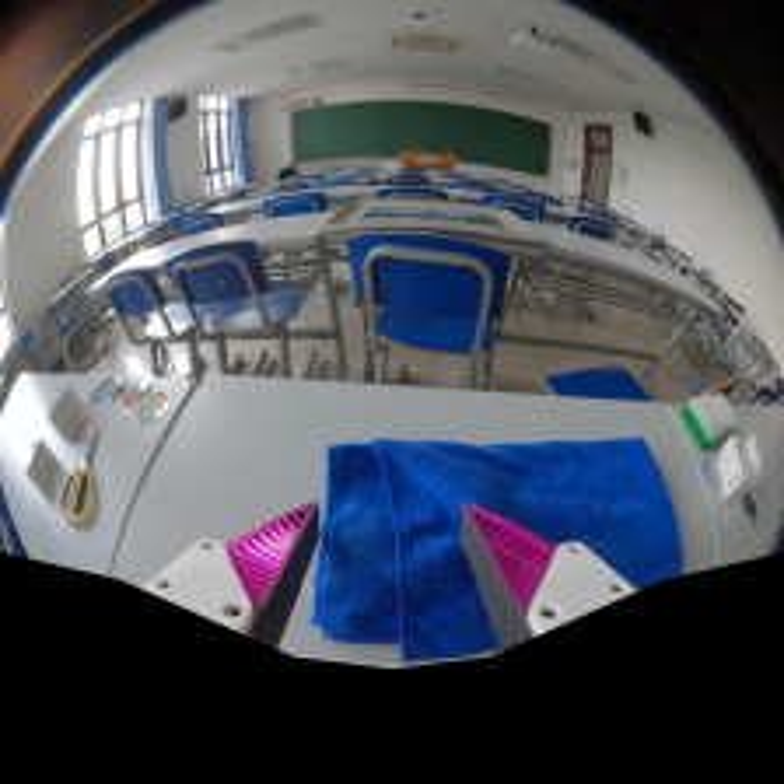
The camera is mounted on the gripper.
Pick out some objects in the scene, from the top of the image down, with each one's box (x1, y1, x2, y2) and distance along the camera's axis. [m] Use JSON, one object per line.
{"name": "blue chair", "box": [483, 192, 546, 224], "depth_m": 1.395}
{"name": "blue chair", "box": [262, 192, 326, 217], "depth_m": 1.469}
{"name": "blue chair", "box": [567, 217, 612, 242], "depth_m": 1.358}
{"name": "blue chair", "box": [346, 234, 511, 388], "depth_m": 0.711}
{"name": "blue chair", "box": [164, 242, 304, 378], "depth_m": 0.793}
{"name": "blue chair", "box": [546, 364, 651, 402], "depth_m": 0.819}
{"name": "blue towel", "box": [312, 438, 682, 662], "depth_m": 0.170}

